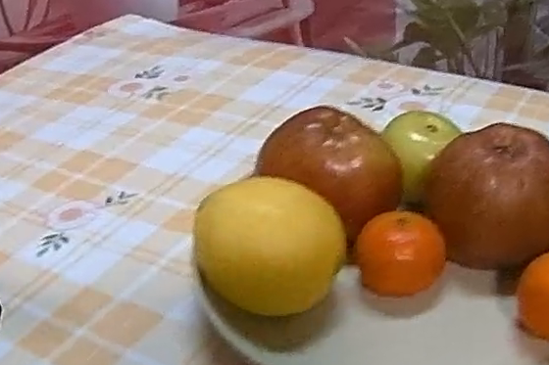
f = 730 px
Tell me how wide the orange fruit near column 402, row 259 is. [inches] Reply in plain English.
To fit around the orange fruit near column 402, row 259, the fingers should spread 1.4 inches.

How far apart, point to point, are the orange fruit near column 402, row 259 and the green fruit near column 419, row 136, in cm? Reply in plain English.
The Euclidean distance from the orange fruit near column 402, row 259 to the green fruit near column 419, row 136 measures 7.9 centimetres.

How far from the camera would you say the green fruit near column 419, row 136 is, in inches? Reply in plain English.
From the viewpoint of this photo, the green fruit near column 419, row 136 is 13.2 inches away.

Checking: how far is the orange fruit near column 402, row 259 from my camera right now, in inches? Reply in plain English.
The estimated depth of the orange fruit near column 402, row 259 from the camera is 11.4 inches.

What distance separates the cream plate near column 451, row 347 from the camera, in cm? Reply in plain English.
The z-distance from the camera to the cream plate near column 451, row 347 is 27.7 centimetres.

